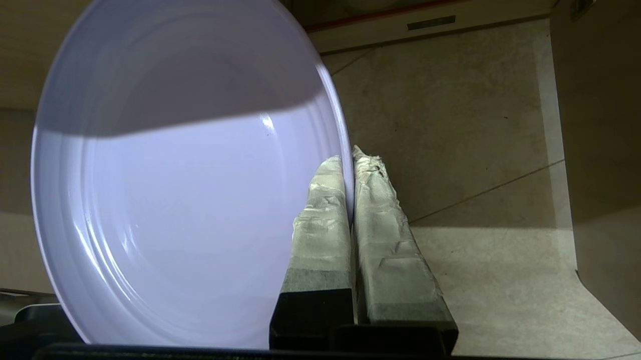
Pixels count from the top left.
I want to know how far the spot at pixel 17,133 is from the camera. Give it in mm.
Roughly 933 mm from the viewpoint.

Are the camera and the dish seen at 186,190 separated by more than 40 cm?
no

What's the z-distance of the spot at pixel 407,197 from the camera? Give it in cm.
Depth: 64.6 cm.

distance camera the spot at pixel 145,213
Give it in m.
It's roughly 0.199 m from the lens.

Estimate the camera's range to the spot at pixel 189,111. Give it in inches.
7.3 in from the camera.

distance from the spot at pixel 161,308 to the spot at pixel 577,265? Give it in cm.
I'd say 59.7 cm.

